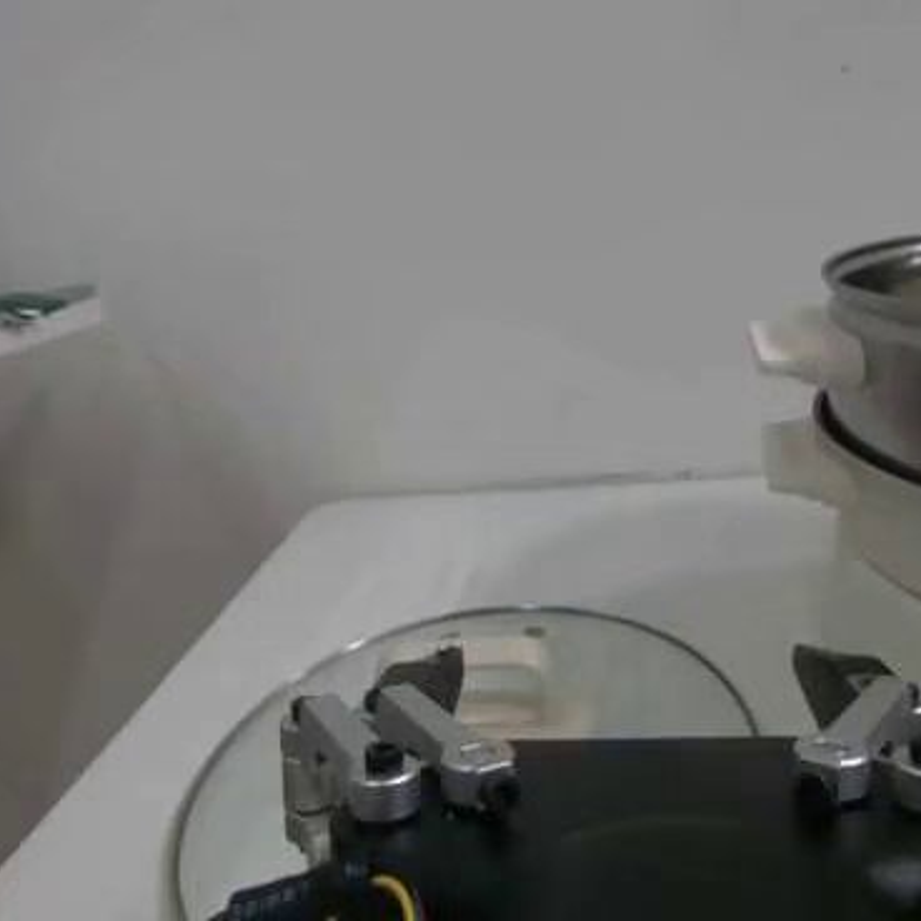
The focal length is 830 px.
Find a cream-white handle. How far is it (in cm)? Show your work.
Position in the image: (807, 349)
Opposite edges: (752, 347), (862, 347)
Size in pixels = 862 − 752 = 110 px
Real size ≈ 4.9 cm
Distance from the camera = focal length × real size ÷ size in pixels = 830 × 4.9 ÷ 110 = 37.0 cm
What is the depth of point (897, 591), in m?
0.370
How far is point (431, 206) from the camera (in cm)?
68.1
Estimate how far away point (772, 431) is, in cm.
44.3
